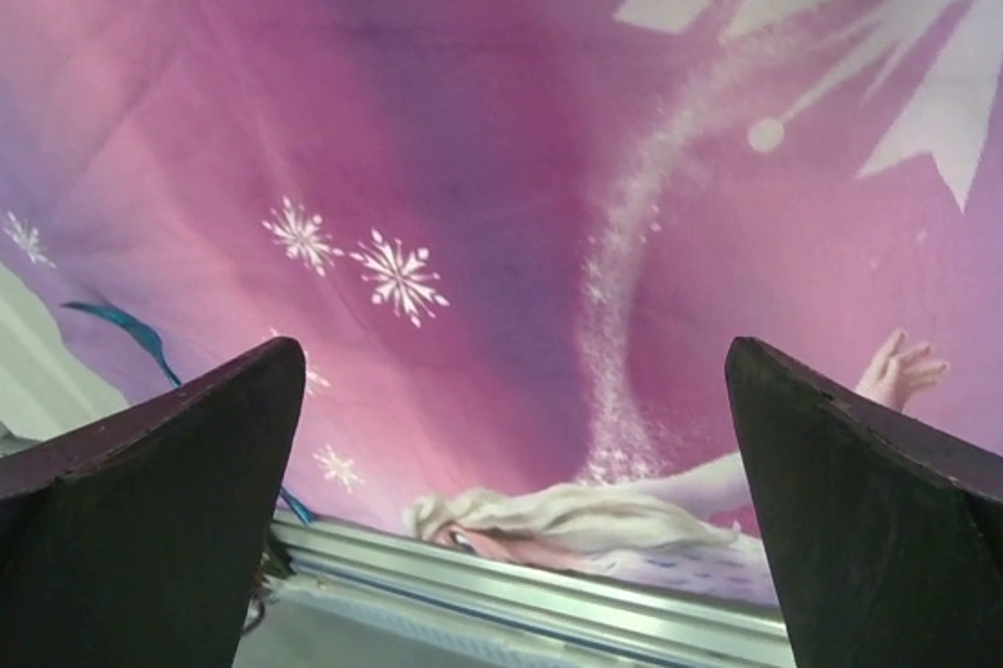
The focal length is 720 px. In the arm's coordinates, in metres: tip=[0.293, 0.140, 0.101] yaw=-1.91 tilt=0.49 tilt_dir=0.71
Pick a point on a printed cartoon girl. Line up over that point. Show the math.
Printed cartoon girl: at (647, 532)
Spot straight below the gripper: (636, 162)
Offset right in the picture ≈ 0.023 m
Offset up in the picture ≈ -0.191 m
Picture right, in the arm's axes = (cos(yaw), sin(yaw)) = (cos(-1.91), sin(-1.91)) = (-0.333, -0.943)
Picture up, in the arm's axes = (-sin(yaw), cos(yaw)) = (0.943, -0.333)
Move = offset right × picture right + offset up × picture up = 0.023 × (-0.333, -0.943) + (-0.191) × (0.943, -0.333) = (-0.188, 0.042) m
Goal = tip + move = (0.293, 0.140) + (-0.188, 0.042) = (0.105, 0.182) m
Distance to move = √((-0.188)² + 0.042²) = 0.193 m
Lined up before moving (within 0.02 m)? 0.193 ≥ 0.02, so no
